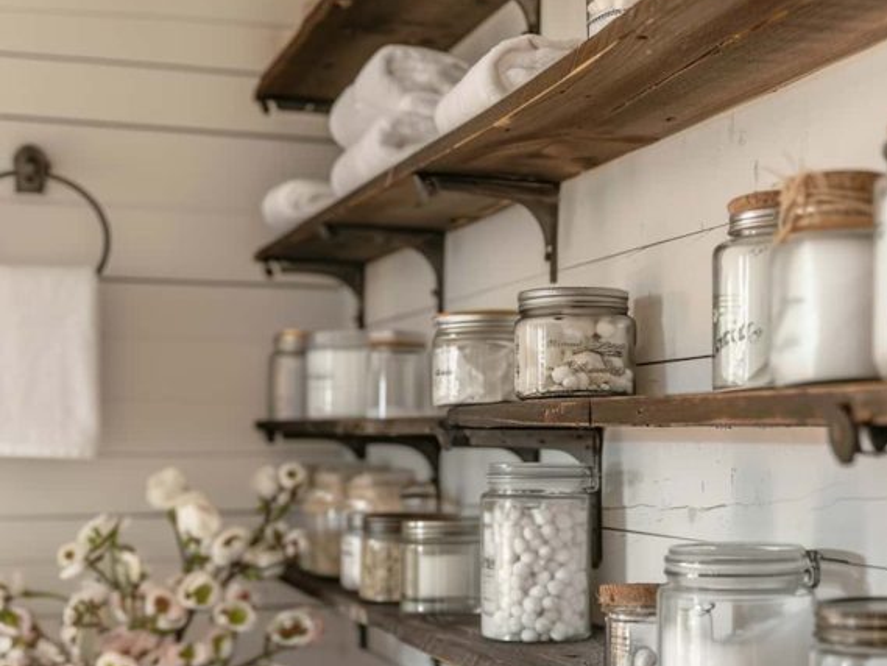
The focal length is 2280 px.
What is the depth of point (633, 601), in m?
1.640
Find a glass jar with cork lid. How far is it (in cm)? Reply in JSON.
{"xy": [823, 278], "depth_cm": 140.1}
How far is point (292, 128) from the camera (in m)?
2.734
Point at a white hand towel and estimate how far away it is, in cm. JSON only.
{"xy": [496, 77], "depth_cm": 183.4}
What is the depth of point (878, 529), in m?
1.553
